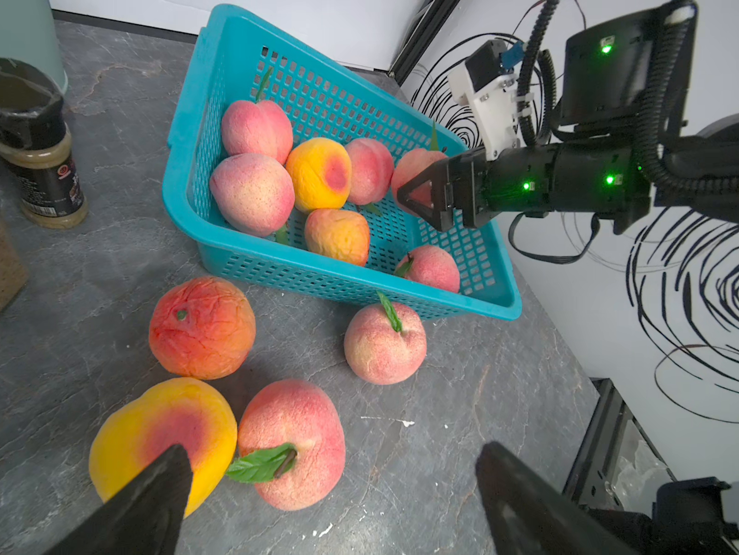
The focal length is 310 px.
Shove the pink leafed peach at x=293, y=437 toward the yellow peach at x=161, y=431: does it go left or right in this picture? Left.
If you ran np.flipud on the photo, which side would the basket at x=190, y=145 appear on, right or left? Left.
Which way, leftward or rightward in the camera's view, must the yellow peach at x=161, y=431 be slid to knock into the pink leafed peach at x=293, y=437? Rightward.
